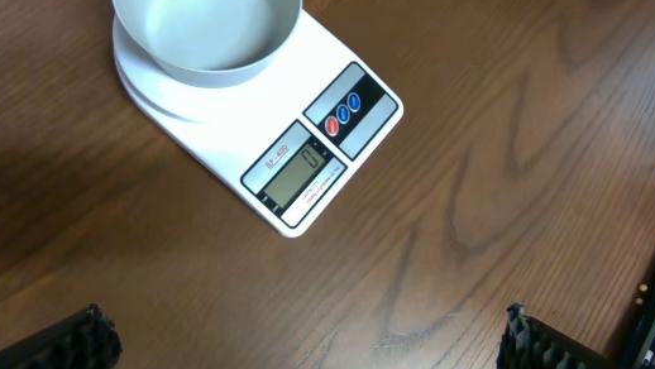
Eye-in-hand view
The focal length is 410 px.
How far back from the lens is point (531, 37)? No need to be exact. Tell me briefly. About 422 mm.
How far back from the lens is point (406, 157)? No need to be exact. Tell me briefly. About 356 mm.
How far back from the lens is point (157, 253)? No need to be exact. Tell me briefly. About 293 mm.
